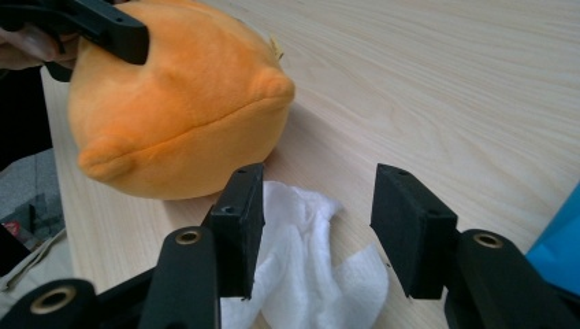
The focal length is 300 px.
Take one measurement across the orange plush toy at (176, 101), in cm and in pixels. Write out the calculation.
Actual size ≈ 11.5 cm
Opposite edges: (75, 68), (279, 136)
Size in the image = √((279 − 75)² + (136 − 68)²) = 215 px
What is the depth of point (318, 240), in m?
0.154
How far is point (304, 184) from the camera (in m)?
0.202
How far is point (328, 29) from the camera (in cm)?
34.0
